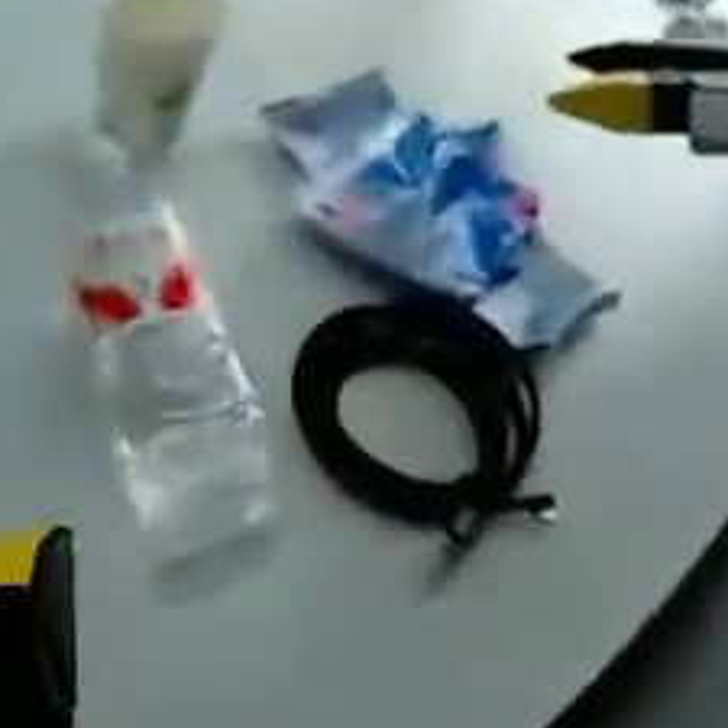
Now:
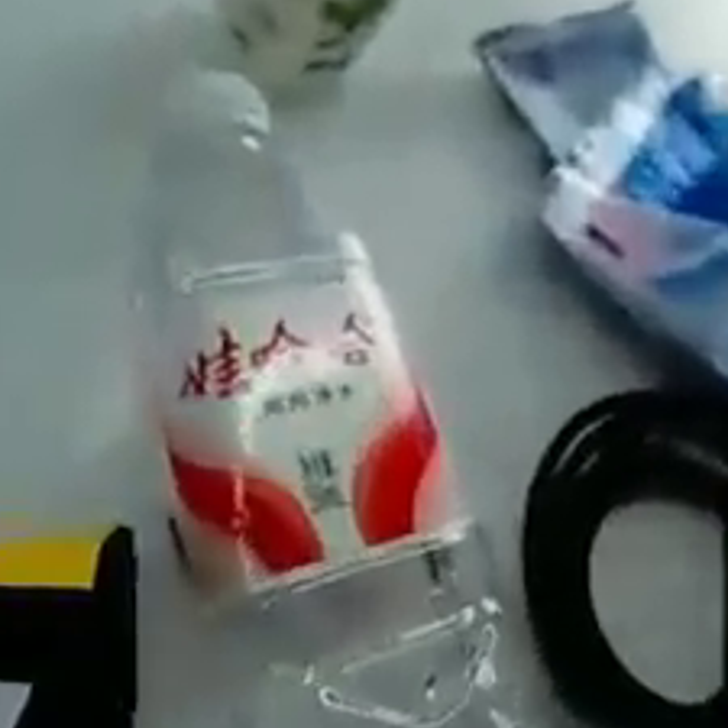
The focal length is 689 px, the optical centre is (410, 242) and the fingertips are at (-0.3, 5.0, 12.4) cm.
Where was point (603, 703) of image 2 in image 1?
[364, 488]
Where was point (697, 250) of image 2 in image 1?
[400, 212]
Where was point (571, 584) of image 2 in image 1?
[324, 410]
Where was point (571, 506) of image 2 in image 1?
[323, 364]
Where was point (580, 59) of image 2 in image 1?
[338, 113]
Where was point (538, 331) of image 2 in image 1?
[302, 275]
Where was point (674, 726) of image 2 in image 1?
[414, 494]
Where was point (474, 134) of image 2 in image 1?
[261, 168]
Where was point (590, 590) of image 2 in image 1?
[339, 413]
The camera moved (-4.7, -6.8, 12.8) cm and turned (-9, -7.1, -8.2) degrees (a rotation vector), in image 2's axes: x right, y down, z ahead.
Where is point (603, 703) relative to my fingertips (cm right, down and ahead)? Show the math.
Same point in image 1: (364, 488)
Lens distortion: too large to triangulate
Estimated depth ≈ 14.1 cm
Right of the camera ≈ 4.9 cm
Down from the camera ≈ 11.7 cm
From the fingertips = (right, down, depth) - fingertips = (4.9, 11.7, 14.1) - (-0.3, 5.0, 12.4) = (5.2, 6.7, 1.7) cm
Would the fingertips close on that exact spot? no
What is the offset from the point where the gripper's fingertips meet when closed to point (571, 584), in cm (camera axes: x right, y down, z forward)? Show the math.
Same point in image 1: (324, 410)
Lens distortion: too large to triangulate
Estimated depth ≈ 15.7 cm
Right of the camera ≈ 4.1 cm
Down from the camera ≈ 8.7 cm
From the fingertips = (right, down, depth) - fingertips = (4.1, 8.7, 15.7) - (-0.3, 5.0, 12.4) = (4.4, 3.7, 3.3) cm
Would the fingertips close on that exact spot? no
